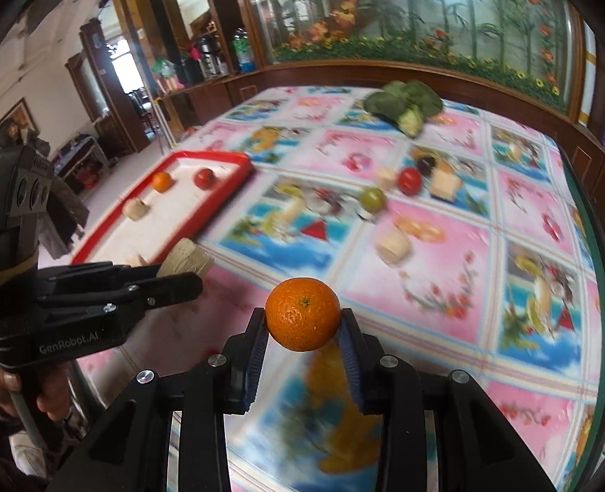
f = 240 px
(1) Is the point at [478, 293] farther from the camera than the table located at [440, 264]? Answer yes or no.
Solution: no
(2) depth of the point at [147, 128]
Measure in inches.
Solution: about 121.7 in
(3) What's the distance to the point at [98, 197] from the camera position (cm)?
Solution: about 229.3 cm
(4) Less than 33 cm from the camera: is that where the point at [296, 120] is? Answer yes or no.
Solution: no
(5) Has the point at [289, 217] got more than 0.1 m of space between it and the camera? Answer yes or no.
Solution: yes
